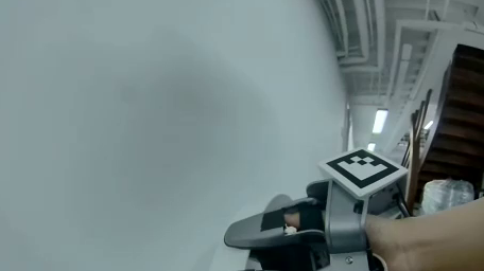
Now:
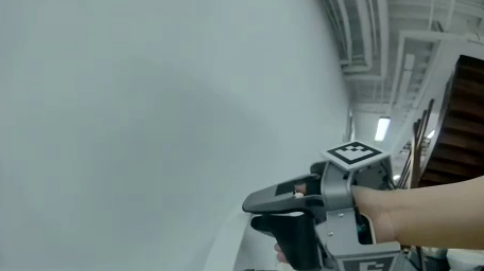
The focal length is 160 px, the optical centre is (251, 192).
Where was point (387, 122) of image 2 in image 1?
[385, 113]
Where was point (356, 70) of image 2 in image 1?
[352, 61]
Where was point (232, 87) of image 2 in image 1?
[228, 74]
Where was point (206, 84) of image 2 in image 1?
[198, 70]
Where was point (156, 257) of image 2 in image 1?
out of view
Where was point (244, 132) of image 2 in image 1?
[243, 125]
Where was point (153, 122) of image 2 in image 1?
[136, 114]
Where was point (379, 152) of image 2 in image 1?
moved
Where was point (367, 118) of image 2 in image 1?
[365, 110]
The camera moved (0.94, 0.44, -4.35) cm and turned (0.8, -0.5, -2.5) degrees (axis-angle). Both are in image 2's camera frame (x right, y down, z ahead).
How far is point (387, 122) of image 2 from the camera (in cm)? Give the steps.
Same point in image 1: (385, 113)
Lens distortion: too large to triangulate
Depth: about 237.9 cm
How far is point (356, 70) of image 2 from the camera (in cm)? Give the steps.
Same point in image 1: (352, 61)
Lens distortion: too large to triangulate
Depth: about 139.3 cm
